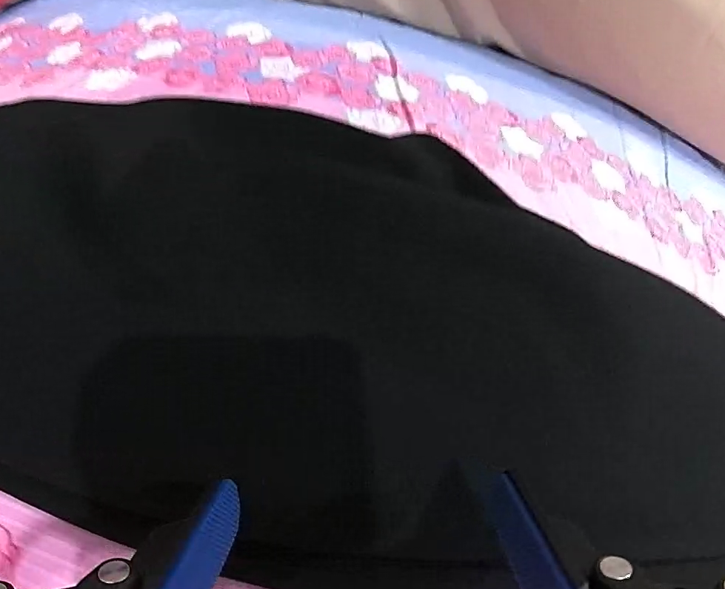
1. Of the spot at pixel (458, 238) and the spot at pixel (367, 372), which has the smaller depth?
The spot at pixel (367, 372) is nearer.
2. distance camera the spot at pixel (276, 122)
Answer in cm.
21.7 cm.
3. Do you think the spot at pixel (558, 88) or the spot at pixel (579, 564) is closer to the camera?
Going with the spot at pixel (579, 564).
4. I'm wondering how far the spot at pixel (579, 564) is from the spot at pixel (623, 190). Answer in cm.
roughly 35.4 cm
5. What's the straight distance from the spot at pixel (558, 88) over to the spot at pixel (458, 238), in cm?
Straight line: 32.1 cm.
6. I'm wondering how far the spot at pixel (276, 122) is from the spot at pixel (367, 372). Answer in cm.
Around 13.5 cm.
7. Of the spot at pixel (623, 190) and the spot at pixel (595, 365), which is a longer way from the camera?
The spot at pixel (623, 190) is farther.
